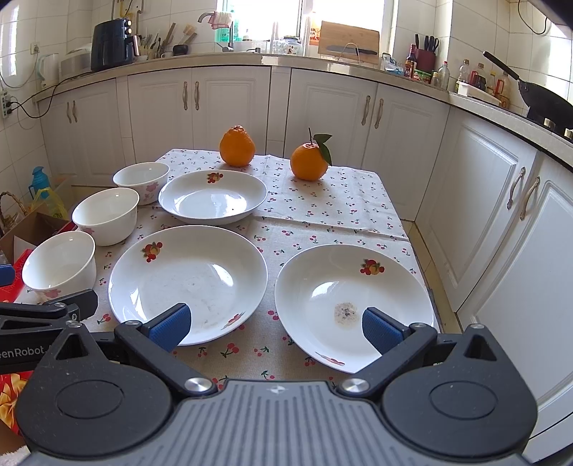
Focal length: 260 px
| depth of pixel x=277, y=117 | 110.8 centimetres. |
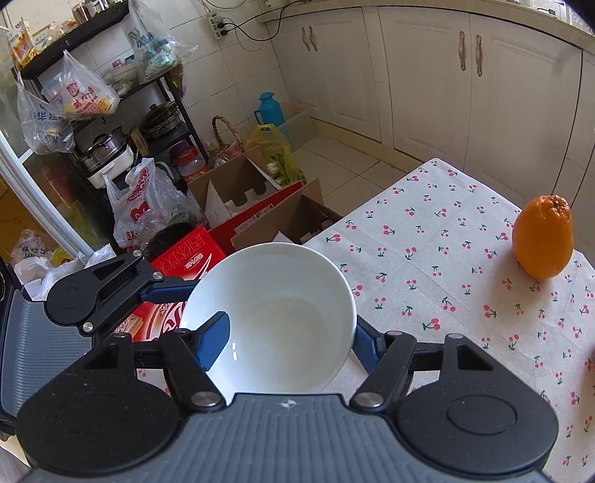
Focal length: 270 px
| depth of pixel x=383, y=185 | 119.4 centimetres. |
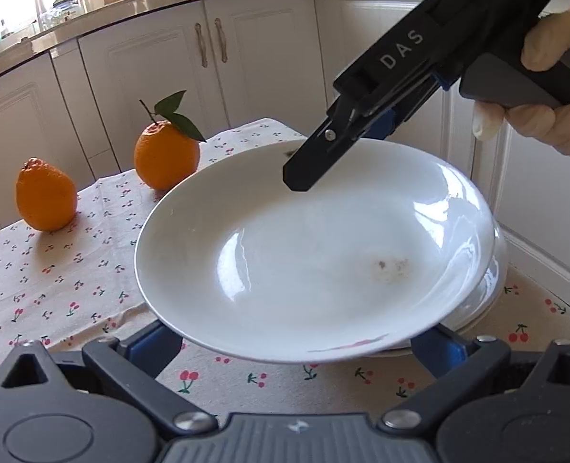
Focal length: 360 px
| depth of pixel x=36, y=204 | 34.5 centimetres. |
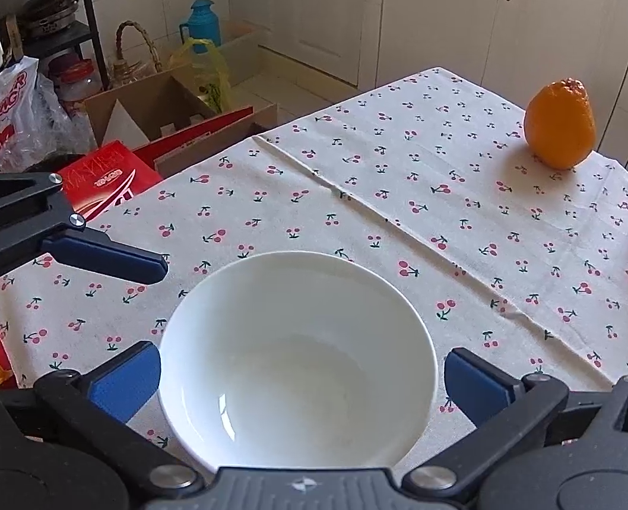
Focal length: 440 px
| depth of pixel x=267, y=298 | 20.1 centimetres. |
